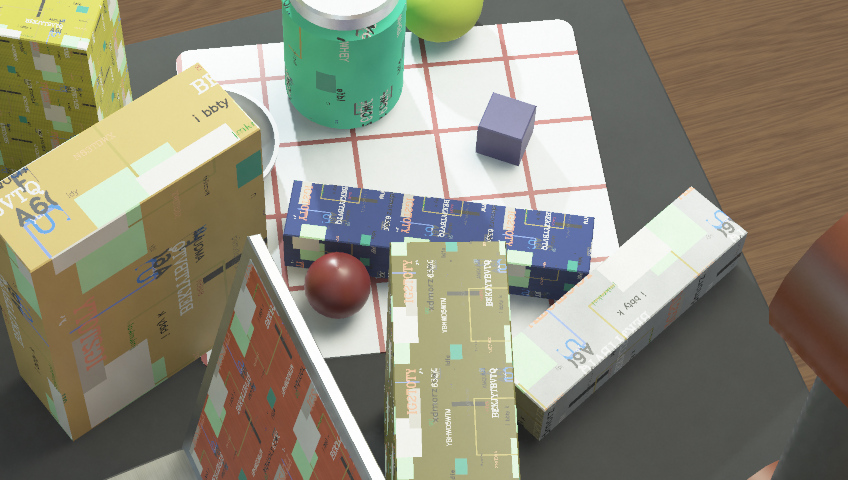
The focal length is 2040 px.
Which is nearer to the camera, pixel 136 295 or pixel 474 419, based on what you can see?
pixel 474 419

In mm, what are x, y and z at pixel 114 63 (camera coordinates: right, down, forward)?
(-196, -112, 1286)

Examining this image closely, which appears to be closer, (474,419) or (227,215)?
(474,419)

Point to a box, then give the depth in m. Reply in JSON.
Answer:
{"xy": [386, 217], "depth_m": 1.315}

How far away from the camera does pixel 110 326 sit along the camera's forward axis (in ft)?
3.915

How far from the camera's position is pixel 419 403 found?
1.065 m

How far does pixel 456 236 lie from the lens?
130.9 centimetres

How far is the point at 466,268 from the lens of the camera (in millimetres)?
1109

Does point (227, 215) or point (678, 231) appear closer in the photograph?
point (227, 215)

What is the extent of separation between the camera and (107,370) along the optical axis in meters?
1.229

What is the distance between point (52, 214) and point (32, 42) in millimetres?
147

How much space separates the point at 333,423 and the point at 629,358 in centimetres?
31.9

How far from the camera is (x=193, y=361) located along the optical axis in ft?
4.267

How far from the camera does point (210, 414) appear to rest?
1.198m

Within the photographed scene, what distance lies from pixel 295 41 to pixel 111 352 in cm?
25.0

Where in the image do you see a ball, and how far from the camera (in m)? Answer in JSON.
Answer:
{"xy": [337, 285], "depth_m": 1.286}

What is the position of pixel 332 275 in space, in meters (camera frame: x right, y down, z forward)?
(-0.058, 0.022, 1.287)

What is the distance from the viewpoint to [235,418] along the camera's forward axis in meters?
1.163

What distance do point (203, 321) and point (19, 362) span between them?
11.7 cm
